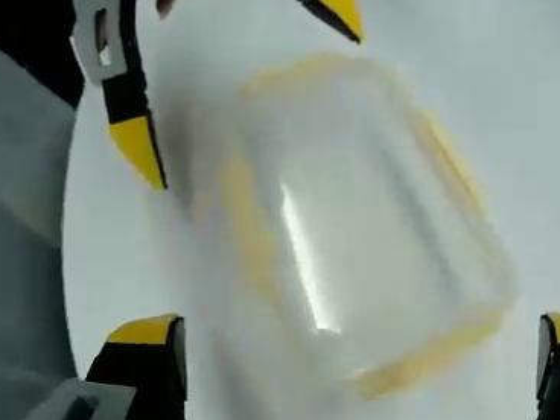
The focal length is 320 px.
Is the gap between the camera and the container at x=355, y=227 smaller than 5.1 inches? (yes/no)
No
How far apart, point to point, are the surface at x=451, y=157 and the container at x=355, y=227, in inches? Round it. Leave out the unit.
4
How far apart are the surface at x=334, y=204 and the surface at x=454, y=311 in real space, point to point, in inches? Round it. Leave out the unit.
4
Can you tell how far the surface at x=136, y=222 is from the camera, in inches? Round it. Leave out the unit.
9
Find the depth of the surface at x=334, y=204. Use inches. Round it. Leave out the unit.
9
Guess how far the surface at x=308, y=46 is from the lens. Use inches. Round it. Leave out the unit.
12
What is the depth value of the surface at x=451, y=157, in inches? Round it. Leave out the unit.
9
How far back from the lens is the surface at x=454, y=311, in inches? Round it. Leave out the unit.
7
